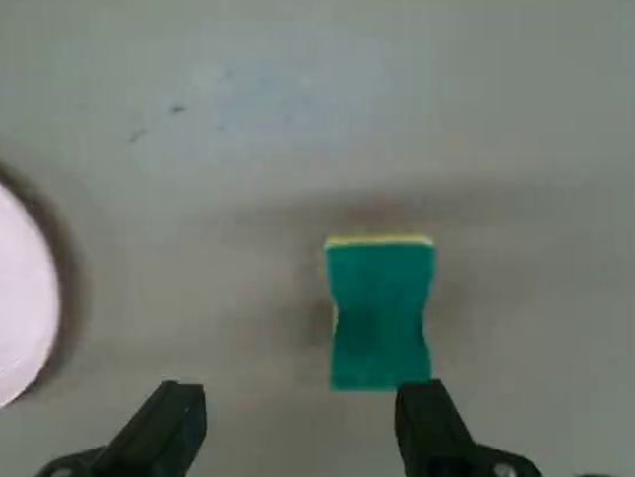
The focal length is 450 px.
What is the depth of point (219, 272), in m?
0.31
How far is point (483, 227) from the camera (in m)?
0.30
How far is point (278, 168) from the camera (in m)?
0.30
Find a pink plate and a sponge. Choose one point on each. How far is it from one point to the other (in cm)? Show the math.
Pink plate: pixel (7, 278), depth ≈ 30.7 cm
Sponge: pixel (379, 273), depth ≈ 29.6 cm
Gap in the image plane ≈ 25.5 cm
Depth gap = 30.7 - 29.6 = 1.1 cm
Total distance = √(gap in the image plane² + depth gap²) = √(25.5² + 1.1²) = 25.5 cm
